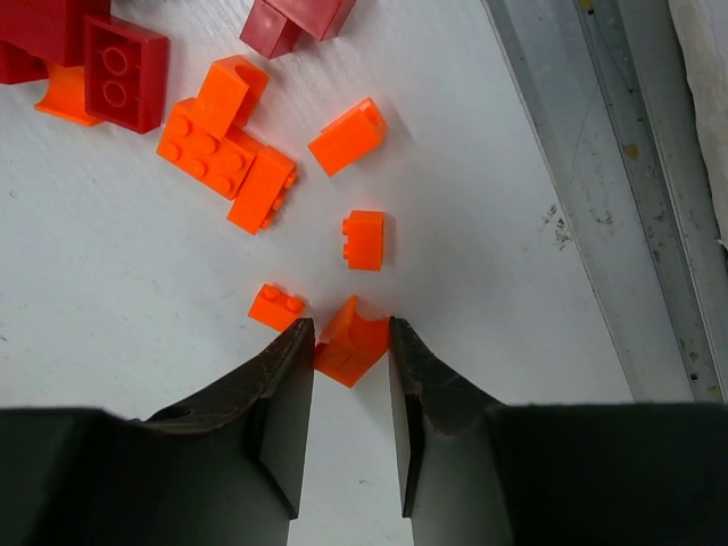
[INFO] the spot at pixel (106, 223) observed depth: 0.145 m
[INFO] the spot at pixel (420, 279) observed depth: 0.139 m
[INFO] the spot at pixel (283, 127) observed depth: 0.120 m
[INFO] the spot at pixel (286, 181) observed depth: 0.123 m
